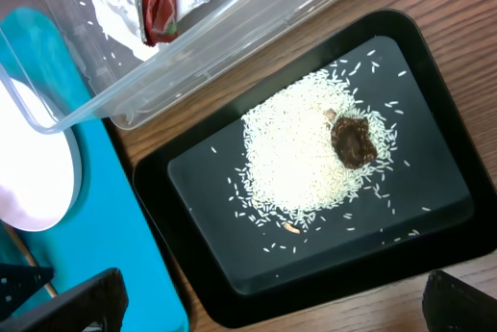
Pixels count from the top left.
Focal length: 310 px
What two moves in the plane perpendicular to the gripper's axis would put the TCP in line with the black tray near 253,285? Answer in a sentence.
Shift 2.2 cm to the left and 17.6 cm down.

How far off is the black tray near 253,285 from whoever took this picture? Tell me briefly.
About 33.2 cm from the camera.

